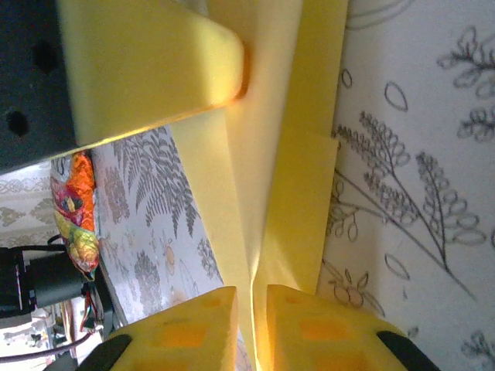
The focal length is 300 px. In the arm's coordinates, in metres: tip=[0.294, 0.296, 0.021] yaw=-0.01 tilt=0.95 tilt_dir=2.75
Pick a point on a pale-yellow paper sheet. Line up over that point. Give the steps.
Pale-yellow paper sheet: at (258, 156)
Spot straight below the gripper: (266, 295)
Error right in the picture ≈ 0.000 m
Error up in the picture ≈ 0.044 m
Picture right, in the arm's axes = (cos(yaw), sin(yaw)) = (cos(-0.01), sin(-0.01)) = (1.000, -0.010)
Picture up, in the arm's axes = (-sin(yaw), cos(yaw)) = (0.010, 1.000)
Move = error right × picture right + error up × picture up = 0.000 × (1.000, -0.010) + 0.044 × (0.010, 1.000) = (0.000, 0.044) m
New position = tip + move = (0.294, 0.296) + (0.000, 0.044) = (0.294, 0.340) m
Length of the move = √(0.000² + 0.044²) = 0.044 m
Lined up already (within 0.02 m)? 0.044 ≥ 0.02, so no
